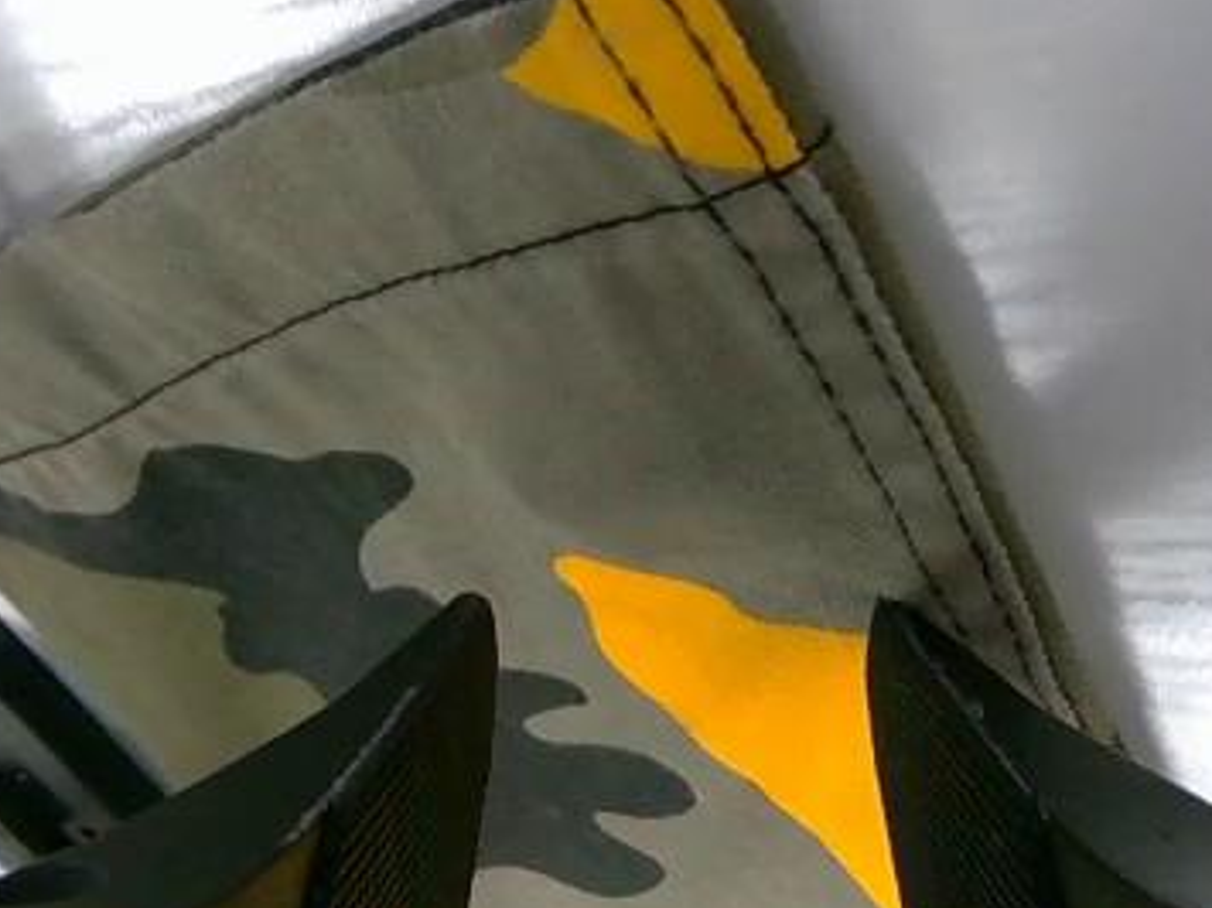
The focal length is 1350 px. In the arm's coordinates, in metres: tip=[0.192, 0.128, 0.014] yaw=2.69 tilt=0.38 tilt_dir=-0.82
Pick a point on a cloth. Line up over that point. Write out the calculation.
Cloth: at (510, 312)
Spot straight below the gripper: (707, 586)
Error right in the picture ~ -0.021 m
Error up in the picture ~ 0.034 m
Picture right, in the arm's axes = (cos(yaw), sin(yaw)) = (cos(2.69), sin(2.69)) = (-0.900, 0.436)
Picture up, in the arm's axes = (-sin(yaw), cos(yaw)) = (-0.436, -0.900)
Move = error right * picture right + error up * picture up = -0.021 * (-0.900, 0.436) + 0.034 * (-0.436, -0.900) = (0.004, -0.040) m
New position = tip + move = (0.192, 0.128) + (0.004, -0.040) = (0.196, 0.088) m
Length of the move = sqrt(0.004**2 + (-0.040)**2) = 0.040 m
Already lined up (within 0.02 m)? 0.040 >= 0.02, so no
